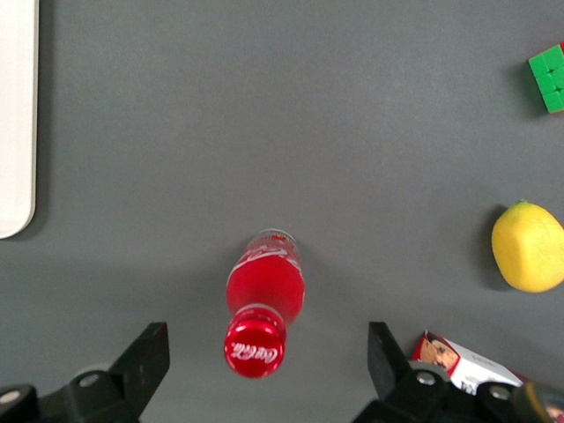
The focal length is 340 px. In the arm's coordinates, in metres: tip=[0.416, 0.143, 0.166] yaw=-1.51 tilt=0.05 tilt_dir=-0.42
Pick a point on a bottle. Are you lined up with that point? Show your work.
Bottle: at (264, 292)
Where the gripper would land: (265, 323)
Error right in the image ≈ -0.002 m
Error up in the image ≈ 0.004 m
Image right, in the arm's axes = (cos(yaw), sin(yaw)) = (cos(-1.51), sin(-1.51)) = (0.061, -0.998)
Image up, in the arm's axes = (-sin(yaw), cos(yaw)) = (0.998, 0.061)
Move = error right × image right + error up × image up = -0.002 × (0.061, -0.998) + 0.004 × (0.998, 0.061) = (0.004, 0.002) m
New position = tip + move = (0.416, 0.143) + (0.004, 0.002) = (0.420, 0.145) m
Length of the move = √(0.004² + 0.002²) = 0.004 m
Lined up (within 0.02 m)? 0.004 < 0.02, so yes
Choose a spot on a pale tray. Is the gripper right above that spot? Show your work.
Pale tray: at (16, 114)
Where the gripper would land: (265, 323)
Error right in the image ≈ -0.230 m
Error up in the image ≈ 0.134 m
Image right, in the arm's axes = (cos(yaw), sin(yaw)) = (cos(-1.51), sin(-1.51)) = (0.061, -0.998)
Image up, in the arm's axes = (-sin(yaw), cos(yaw)) = (0.998, 0.061)
Move = error right × image right + error up × image up = -0.230 × (0.061, -0.998) + 0.134 × (0.998, 0.061) = (0.120, 0.238) m
New position = tip + move = (0.416, 0.143) + (0.120, 0.238) = (0.536, 0.381) m
Length of the move = √(0.120² + 0.238²) = 0.267 m
Lined up (within 0.02 m)? 0.267 ≥ 0.02, so no
